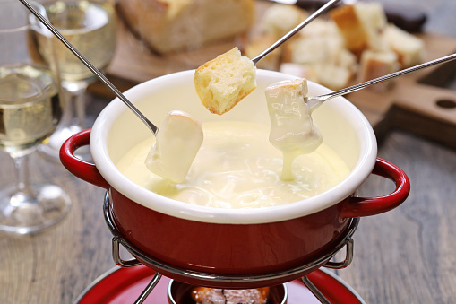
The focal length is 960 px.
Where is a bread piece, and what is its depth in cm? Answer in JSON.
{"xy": [175, 146], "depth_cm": 61.9}
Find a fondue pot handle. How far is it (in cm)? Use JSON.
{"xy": [380, 201], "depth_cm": 60.6}
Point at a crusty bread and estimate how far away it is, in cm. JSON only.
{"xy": [225, 81], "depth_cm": 62.5}
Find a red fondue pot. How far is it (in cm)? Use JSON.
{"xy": [232, 226], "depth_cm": 57.0}
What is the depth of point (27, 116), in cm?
83.4
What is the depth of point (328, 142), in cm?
69.5
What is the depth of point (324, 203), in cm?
57.6
